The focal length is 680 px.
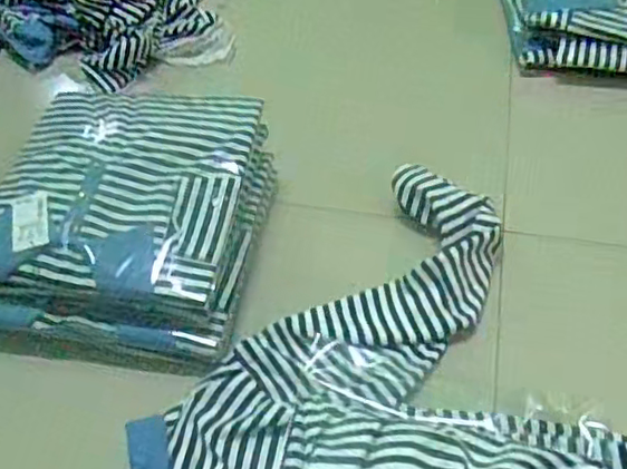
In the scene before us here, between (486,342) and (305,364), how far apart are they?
7.13 inches

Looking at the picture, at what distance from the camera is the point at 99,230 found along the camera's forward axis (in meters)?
0.68

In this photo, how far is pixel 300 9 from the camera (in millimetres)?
1127

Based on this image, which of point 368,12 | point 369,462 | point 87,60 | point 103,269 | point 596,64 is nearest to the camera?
point 369,462

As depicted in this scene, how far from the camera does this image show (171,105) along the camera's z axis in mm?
777

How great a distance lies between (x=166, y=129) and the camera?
2.483ft

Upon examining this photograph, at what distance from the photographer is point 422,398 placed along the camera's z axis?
64.0 cm

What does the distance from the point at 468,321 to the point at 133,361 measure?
1.114 feet

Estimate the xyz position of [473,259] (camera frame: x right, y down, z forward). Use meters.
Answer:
(0.165, 0.025, 0.711)

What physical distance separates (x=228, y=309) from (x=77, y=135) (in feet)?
0.87

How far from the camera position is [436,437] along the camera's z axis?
59.6 centimetres

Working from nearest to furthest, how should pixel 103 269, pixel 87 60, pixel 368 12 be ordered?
pixel 103 269 < pixel 87 60 < pixel 368 12

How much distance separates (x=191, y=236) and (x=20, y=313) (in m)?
0.19

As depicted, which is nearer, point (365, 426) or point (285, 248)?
point (365, 426)

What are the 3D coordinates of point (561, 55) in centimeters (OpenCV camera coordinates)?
(33.4, -24.2, 92.5)

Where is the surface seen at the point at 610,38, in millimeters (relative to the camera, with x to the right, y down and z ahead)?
(391, -259, 906)

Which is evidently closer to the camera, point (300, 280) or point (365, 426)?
point (365, 426)

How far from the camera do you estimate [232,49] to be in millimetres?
1037

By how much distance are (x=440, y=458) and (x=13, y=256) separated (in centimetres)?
44.7

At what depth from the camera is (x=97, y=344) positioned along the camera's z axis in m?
0.69

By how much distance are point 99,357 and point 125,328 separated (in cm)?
4.8

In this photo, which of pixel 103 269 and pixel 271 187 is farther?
pixel 271 187

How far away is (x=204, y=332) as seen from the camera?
2.201 feet
